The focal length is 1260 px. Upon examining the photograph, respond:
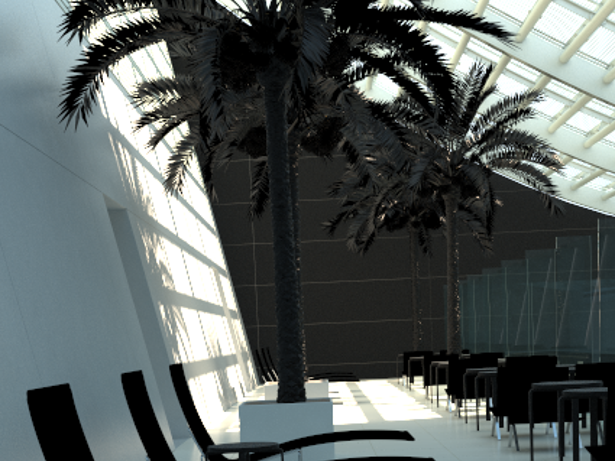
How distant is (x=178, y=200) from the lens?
89.6ft

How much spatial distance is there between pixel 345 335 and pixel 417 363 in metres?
7.52

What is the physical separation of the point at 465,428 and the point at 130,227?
17.7 feet

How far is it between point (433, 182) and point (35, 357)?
18434mm

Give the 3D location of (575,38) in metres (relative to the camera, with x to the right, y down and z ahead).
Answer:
(4.98, -3.47, 24.69)

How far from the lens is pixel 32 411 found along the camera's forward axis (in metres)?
5.37

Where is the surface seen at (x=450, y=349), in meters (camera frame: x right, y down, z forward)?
(3.06, 2.51, 26.98)

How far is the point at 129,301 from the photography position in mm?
15482

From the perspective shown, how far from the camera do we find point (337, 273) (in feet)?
127

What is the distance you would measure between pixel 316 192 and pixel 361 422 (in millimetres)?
20018

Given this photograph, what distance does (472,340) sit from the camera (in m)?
30.2

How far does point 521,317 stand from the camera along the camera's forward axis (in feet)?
80.7

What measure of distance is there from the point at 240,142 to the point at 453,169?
8.45 metres

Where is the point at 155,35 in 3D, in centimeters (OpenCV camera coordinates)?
(-166, -207, 1457)

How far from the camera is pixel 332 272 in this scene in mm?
38596

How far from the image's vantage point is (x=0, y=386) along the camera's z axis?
8.29 m

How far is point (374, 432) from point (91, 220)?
4859 millimetres

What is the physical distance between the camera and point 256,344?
1513 inches
